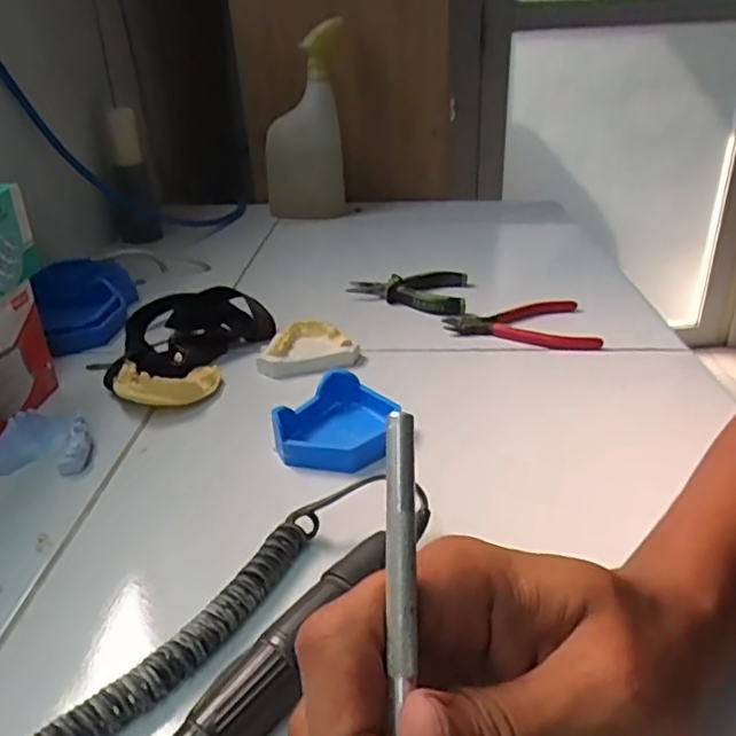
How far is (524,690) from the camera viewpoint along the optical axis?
0.170 meters

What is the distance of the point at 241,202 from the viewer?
0.935m

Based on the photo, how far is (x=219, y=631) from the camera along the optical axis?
27.5cm

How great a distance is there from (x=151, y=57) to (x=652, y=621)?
2.795ft

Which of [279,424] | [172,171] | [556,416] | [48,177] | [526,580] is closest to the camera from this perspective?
[526,580]

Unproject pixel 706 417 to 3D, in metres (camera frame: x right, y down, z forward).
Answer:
(0.260, 0.038, 0.505)

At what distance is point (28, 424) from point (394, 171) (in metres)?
0.740

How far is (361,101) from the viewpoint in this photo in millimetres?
897

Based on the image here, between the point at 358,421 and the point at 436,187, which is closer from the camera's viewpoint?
the point at 358,421

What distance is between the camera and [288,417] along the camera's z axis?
0.406m

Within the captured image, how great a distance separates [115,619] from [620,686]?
291 millimetres

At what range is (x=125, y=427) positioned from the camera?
17.22 inches

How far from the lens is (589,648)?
0.172m

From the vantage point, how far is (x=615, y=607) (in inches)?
7.20

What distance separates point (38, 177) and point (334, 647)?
0.738 metres

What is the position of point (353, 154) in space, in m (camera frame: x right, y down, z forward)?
(-0.022, -0.325, 1.001)

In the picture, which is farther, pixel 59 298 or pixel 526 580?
pixel 59 298

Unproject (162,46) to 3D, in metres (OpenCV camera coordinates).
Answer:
(-0.252, -0.394, 0.806)

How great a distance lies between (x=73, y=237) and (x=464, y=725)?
30.20 inches

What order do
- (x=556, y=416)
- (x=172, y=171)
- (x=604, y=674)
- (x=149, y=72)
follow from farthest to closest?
(x=172, y=171)
(x=149, y=72)
(x=556, y=416)
(x=604, y=674)

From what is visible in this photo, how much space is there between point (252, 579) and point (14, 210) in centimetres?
29.1

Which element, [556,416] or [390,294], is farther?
[390,294]

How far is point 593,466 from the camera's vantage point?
54.3 cm
